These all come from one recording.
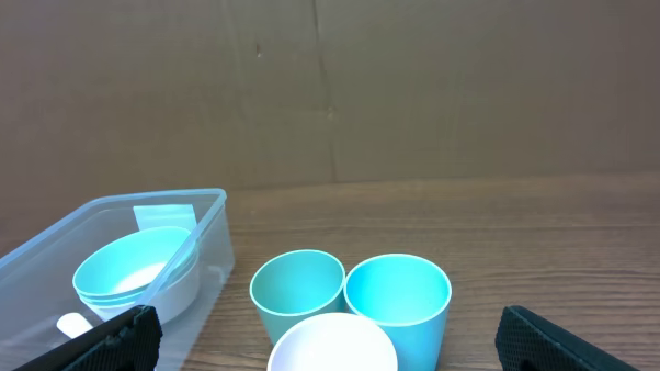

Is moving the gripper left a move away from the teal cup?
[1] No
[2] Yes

[2]

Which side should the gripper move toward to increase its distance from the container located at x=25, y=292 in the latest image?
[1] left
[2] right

[2]

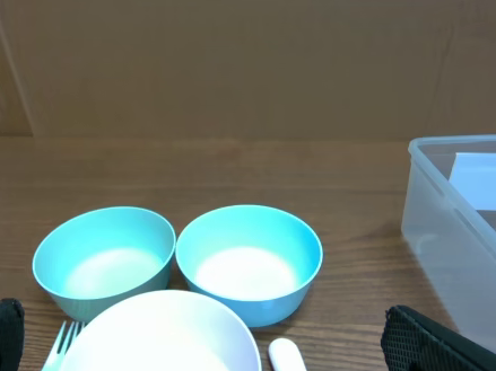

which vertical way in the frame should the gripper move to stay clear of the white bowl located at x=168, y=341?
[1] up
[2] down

[1]

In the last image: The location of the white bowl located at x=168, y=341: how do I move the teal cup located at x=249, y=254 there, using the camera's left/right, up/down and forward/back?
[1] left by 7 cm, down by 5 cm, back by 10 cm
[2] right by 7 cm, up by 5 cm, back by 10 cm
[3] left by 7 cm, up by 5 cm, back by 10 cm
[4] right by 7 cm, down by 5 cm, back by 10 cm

[1]

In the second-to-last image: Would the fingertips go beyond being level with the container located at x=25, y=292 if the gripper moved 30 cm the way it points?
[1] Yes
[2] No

[1]

